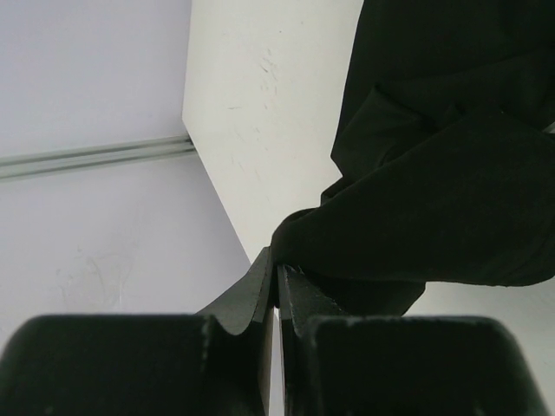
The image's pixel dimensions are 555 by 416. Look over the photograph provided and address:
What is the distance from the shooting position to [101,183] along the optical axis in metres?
0.61

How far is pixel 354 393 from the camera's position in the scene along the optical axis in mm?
30

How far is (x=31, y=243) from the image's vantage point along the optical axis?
0.52 metres

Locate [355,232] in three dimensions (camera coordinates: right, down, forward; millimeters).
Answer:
(36, 9, 160)

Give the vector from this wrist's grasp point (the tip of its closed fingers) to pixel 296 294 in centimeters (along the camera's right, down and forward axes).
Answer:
(0.6, 0.4, -5.9)

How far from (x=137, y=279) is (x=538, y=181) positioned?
1.728ft

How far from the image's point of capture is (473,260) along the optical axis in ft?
0.59

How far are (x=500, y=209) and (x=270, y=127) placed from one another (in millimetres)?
265

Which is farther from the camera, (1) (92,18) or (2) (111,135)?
(2) (111,135)

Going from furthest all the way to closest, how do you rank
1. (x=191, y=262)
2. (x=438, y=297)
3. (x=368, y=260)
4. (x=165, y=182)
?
(x=165, y=182), (x=191, y=262), (x=438, y=297), (x=368, y=260)

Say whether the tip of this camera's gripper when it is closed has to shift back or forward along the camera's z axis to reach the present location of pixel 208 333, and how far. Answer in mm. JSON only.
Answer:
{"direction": "back", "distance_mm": 116}

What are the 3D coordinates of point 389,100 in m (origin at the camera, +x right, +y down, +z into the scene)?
(0.072, -0.074, 0.223)

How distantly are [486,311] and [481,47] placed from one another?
0.15 meters

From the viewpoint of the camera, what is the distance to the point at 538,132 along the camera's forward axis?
0.565 ft

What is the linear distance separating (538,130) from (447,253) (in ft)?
0.26

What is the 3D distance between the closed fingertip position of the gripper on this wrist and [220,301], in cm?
6.4

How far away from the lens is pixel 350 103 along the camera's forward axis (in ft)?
0.83

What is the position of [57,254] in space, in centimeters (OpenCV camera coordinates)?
(-34.4, 6.3, 52.2)

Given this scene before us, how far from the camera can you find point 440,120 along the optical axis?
209mm

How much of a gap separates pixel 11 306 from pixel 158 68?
1.365 ft

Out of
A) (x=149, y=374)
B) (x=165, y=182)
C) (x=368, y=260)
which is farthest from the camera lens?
(x=165, y=182)

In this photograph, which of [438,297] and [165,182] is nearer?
[438,297]

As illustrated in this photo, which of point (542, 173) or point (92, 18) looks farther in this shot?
point (92, 18)

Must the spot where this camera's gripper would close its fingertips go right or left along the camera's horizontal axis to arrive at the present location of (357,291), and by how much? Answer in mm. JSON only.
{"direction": "right", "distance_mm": 40}

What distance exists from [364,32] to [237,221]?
14.15 inches

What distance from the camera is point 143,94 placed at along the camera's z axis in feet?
1.92

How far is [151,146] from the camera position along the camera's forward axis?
67.4 cm
